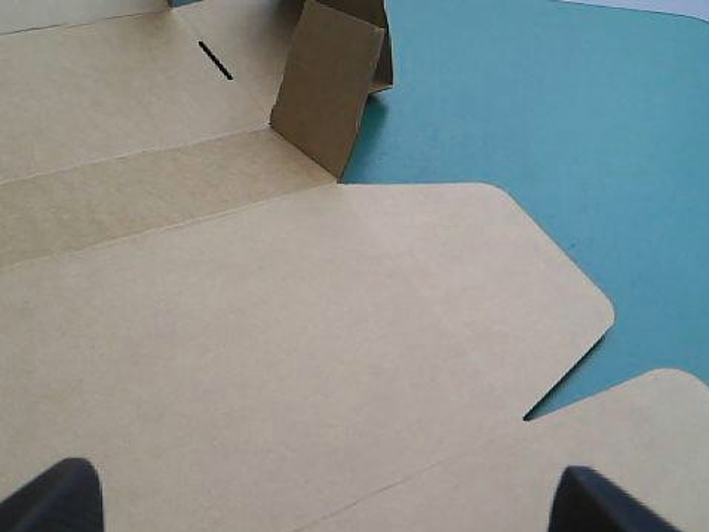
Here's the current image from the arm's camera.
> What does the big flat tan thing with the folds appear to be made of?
Brown cardboard
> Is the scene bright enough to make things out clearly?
Yes, the scene is evenly lit and easy to see.
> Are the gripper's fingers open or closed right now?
The gripper is open, with its two dark fingers well apart.
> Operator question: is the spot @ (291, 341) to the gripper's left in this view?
Yes
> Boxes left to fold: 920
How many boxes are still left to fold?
There are 920 boxes left to fold.
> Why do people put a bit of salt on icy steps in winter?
Salt lowers the freezing point of water, which helps melt the ice and makes the steps less slippery.
